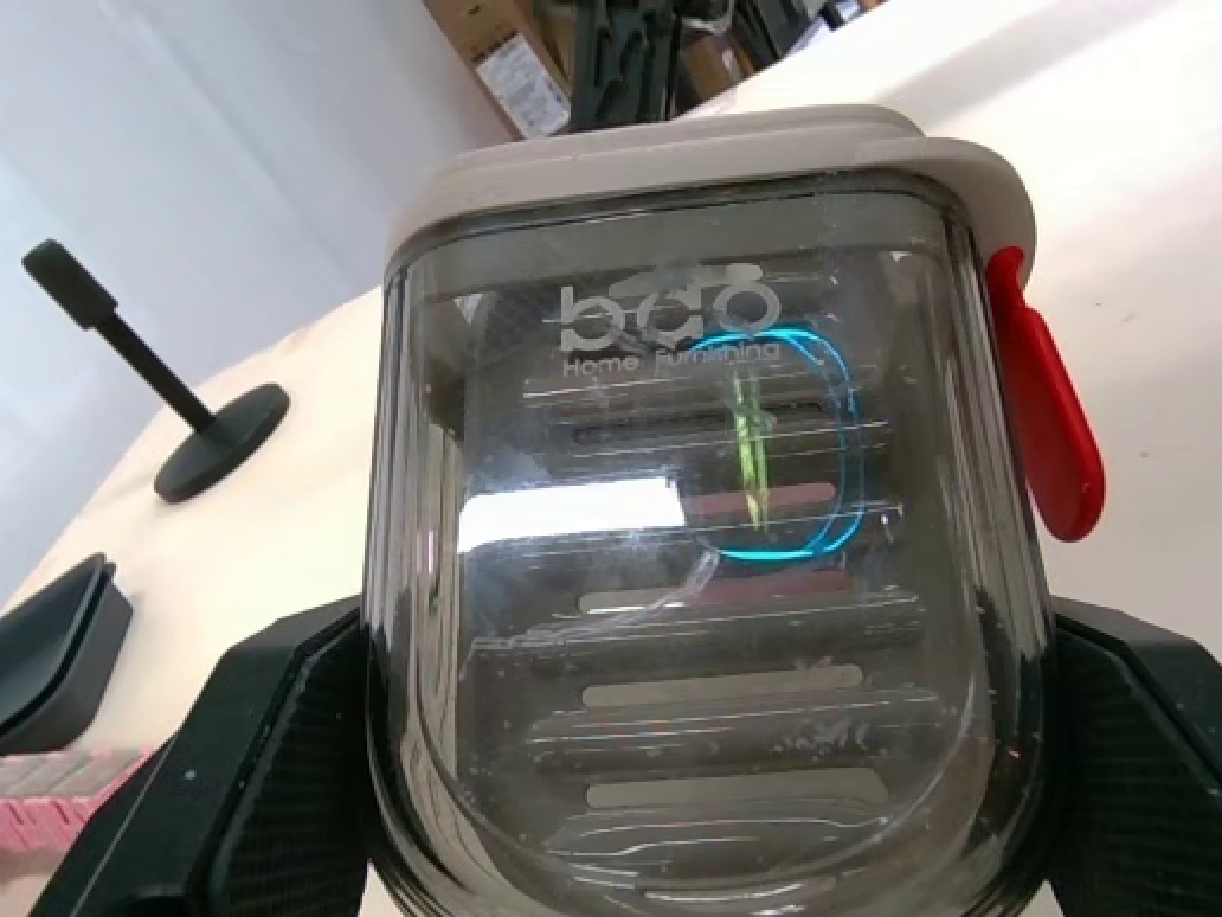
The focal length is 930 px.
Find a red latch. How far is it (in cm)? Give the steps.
Pixel: (1059, 449)
Opposite edges: (1003, 249), (1082, 537)
Apparent size = sqrt((1082 - 1003)^2 + (537 - 249)^2) = 299 px
Actual size ≈ 3.2 cm
Distance = focal length * actual size / apparent size = 930 * 3.2 / 299 = 10.0 cm
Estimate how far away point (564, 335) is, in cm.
9.6
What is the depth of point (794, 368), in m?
0.093
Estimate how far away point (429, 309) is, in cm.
9.8
